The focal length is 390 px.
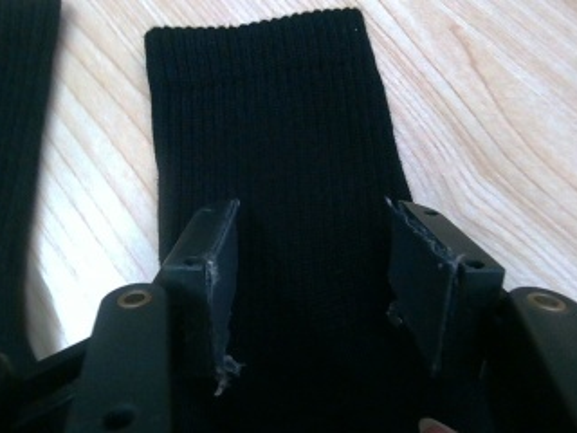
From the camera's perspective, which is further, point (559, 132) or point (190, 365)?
point (559, 132)

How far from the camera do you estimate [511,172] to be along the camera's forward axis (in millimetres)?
122

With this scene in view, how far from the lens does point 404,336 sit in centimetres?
8.8

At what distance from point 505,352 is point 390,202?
4.2 centimetres

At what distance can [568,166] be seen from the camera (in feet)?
0.407

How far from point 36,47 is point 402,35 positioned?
12.3cm

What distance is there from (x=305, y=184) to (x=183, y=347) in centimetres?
4.8

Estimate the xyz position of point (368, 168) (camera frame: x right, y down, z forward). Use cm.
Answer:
(2.0, -1.2, 10.0)

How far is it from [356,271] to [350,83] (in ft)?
0.175

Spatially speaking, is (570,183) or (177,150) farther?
(570,183)

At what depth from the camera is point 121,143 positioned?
11.9cm

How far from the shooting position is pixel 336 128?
0.338 feet

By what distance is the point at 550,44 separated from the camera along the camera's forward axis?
0.137 m

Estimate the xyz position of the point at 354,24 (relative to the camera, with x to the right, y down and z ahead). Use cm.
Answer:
(2.2, -6.5, 13.4)

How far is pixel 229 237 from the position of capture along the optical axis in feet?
0.271

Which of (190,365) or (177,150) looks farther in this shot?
(177,150)

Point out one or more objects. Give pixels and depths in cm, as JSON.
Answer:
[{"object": "ribbed leg", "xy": [291, 136], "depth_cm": 10.2}]

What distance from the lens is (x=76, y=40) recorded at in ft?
0.421
